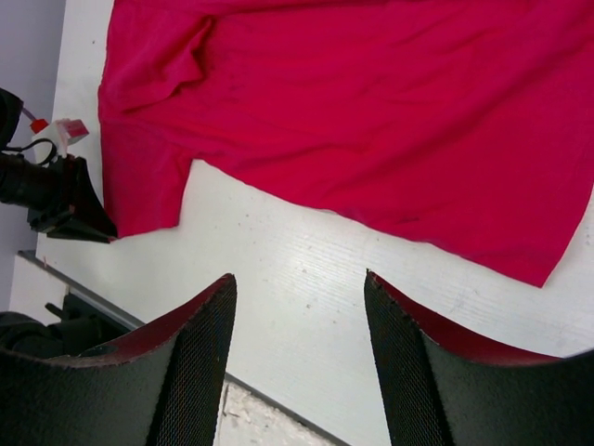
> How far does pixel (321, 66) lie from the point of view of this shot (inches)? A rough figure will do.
14 inches
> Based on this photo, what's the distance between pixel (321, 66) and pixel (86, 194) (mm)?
357 millimeters
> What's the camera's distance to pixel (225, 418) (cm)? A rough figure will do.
42 centimeters
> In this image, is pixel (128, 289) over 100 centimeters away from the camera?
No
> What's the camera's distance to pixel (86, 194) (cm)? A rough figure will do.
49 centimeters
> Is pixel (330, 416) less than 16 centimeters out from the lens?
No
